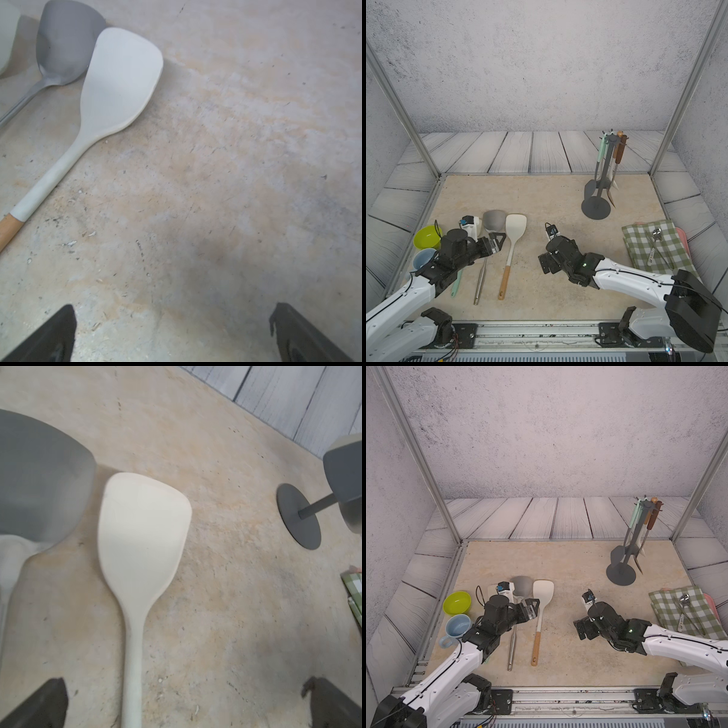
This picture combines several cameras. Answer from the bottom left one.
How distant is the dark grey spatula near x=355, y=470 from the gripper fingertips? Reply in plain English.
Approximately 16.3 in.
